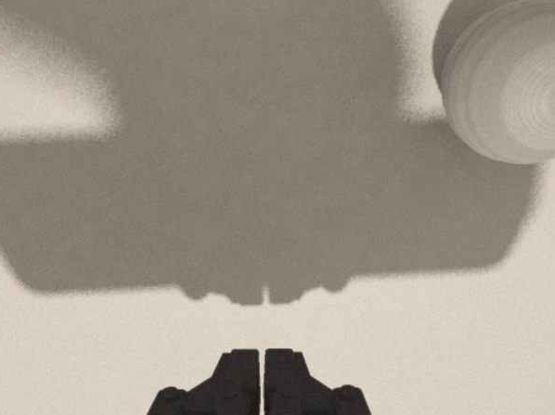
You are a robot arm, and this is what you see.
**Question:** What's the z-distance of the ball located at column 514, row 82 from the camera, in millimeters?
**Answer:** 131

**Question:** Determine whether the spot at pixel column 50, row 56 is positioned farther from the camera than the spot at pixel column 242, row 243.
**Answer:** Nope.

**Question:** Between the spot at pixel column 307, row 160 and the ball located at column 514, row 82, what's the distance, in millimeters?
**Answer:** 67

